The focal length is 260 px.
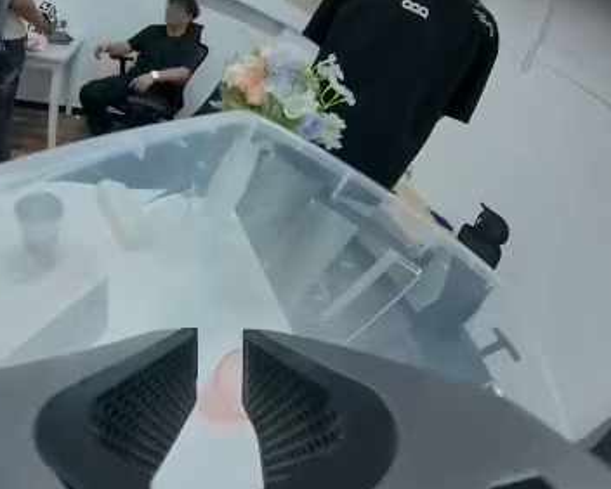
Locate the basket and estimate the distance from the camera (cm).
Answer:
(361, 238), 34.7 cm

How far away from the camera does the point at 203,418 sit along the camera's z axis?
30.2cm

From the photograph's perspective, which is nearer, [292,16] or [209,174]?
[209,174]

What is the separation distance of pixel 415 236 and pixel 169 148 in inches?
11.62

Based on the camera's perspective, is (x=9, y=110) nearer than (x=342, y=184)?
No

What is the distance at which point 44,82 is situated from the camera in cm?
120.0

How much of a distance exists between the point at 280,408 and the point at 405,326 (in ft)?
1.08

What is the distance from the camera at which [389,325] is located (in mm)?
388

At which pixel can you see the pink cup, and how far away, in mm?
(224,391), 256 mm

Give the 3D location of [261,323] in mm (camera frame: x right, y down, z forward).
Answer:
(-72, 139, 459)

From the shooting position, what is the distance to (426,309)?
0.37 m

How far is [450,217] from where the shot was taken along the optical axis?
83.88 inches

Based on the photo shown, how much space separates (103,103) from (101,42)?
29.46 inches

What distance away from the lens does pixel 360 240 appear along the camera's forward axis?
0.35 meters

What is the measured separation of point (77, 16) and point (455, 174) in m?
3.28

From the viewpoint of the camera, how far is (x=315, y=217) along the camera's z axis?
0.34m

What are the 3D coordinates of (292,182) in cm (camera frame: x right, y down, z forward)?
(-1.4, -7.5, 32.5)

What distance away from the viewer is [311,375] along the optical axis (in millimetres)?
78

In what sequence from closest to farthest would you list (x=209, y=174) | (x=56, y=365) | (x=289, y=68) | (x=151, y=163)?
(x=56, y=365) → (x=151, y=163) → (x=209, y=174) → (x=289, y=68)
